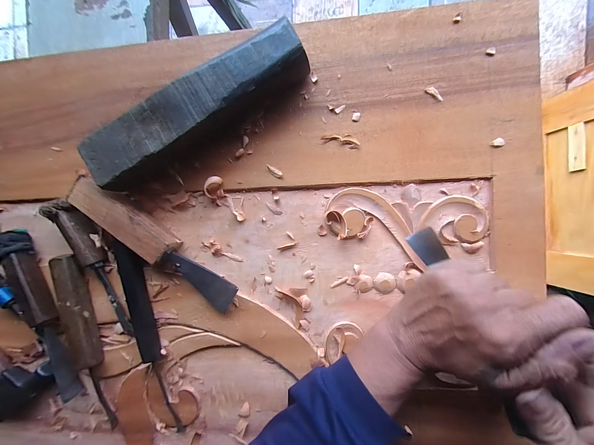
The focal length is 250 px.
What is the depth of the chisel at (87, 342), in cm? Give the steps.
Edge pixels: (71, 254), (112, 429)
Actual span ≈ 22.0 cm
Span in the image = sqrt((112 - 71)^2 + (429 - 254)^2) = 180 px
Depth = focal length * actual span / span in the image = 250 * 22.0 / 180 = 30.6 cm
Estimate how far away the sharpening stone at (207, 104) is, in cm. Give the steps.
Edge pixels: (90, 173), (300, 42)
Actual span ≈ 27.1 cm
Span in the image = sqrt((300 - 90)^2 + (173 - 42)^2) = 248 px
Depth = focal length * actual span / span in the image = 250 * 27.1 / 248 = 27.3 cm
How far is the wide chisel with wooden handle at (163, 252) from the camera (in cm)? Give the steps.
Edge pixels: (74, 183), (233, 302)
Actual span ≈ 23.0 cm
Span in the image = sqrt((233 - 74)^2 + (302 - 183)^2) = 199 px
Depth = focal length * actual span / span in the image = 250 * 23.0 / 199 = 28.9 cm
